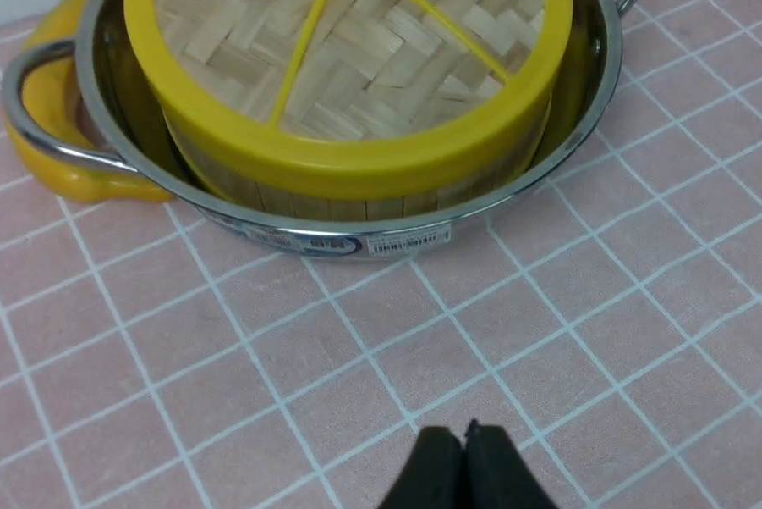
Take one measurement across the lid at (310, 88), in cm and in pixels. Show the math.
Physical size: about 17.5 cm
Endpoints: (155, 88), (550, 88)
Size in the image = 550 - 155 = 395 px
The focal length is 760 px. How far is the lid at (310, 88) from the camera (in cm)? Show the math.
Distance from the camera = focal length * physical size / size in the image = 760 * 17.5 / 395 = 33.7 cm
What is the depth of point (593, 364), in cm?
37.0
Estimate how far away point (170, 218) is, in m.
0.402
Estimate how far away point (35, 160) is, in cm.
38.7
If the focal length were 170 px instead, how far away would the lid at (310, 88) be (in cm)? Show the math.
Distance from the camera = focal length * physical size / size in the image = 170 * 17.5 / 395 = 7.5 cm
